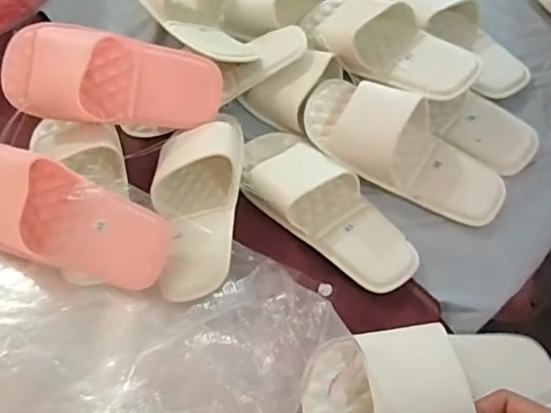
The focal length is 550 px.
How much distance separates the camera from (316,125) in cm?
62.1

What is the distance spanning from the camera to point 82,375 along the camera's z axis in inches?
19.06

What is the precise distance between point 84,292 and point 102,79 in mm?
233

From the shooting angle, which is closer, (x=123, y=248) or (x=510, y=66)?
(x=123, y=248)

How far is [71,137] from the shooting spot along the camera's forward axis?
0.620 meters

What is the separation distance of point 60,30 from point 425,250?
1.438 ft

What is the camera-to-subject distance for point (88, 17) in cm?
77.7

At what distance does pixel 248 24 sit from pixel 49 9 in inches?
11.11

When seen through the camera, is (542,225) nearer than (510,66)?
Yes

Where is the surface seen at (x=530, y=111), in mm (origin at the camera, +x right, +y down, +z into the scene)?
(293, -106, 644)

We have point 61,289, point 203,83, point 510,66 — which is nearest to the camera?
point 61,289

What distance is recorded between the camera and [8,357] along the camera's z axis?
48.1 cm

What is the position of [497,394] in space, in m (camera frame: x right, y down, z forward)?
(0.158, 0.135, 0.382)

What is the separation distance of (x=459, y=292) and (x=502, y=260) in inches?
2.38

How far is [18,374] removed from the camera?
475 millimetres

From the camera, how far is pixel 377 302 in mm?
545

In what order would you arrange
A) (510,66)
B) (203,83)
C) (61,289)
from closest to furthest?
1. (61,289)
2. (203,83)
3. (510,66)

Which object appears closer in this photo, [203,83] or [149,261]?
[149,261]

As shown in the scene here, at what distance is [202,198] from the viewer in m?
0.579

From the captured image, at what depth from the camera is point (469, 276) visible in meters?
0.562

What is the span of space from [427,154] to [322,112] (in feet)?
0.408

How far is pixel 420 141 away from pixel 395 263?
14.9cm

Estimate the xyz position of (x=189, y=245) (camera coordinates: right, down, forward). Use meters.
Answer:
(-0.085, 0.041, 0.554)
